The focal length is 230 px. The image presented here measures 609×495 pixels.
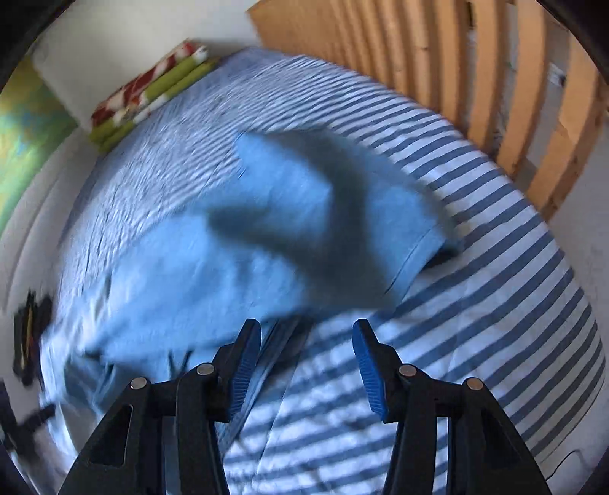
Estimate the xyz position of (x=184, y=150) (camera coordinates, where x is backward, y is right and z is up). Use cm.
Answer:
(-36.4, -22.2, 20.6)

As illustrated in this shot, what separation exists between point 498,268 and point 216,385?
0.19 metres

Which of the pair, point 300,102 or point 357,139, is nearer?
point 357,139

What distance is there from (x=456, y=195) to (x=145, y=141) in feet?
2.67

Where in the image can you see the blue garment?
(274,213)

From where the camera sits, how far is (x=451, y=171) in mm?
181

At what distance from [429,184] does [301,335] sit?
166 millimetres

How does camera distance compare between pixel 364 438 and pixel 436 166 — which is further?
pixel 436 166

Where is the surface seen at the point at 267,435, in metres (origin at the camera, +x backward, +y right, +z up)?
(-0.126, -0.025, -0.117)

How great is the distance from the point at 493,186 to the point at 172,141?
57.7 cm

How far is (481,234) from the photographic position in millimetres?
149

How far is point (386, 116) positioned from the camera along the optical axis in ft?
0.78

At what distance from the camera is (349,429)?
4.58 inches

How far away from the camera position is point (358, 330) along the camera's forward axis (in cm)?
9.8

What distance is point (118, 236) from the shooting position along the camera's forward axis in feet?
1.06

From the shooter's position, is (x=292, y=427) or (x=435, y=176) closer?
(x=292, y=427)

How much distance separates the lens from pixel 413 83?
251 mm

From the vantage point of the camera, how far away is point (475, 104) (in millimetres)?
173
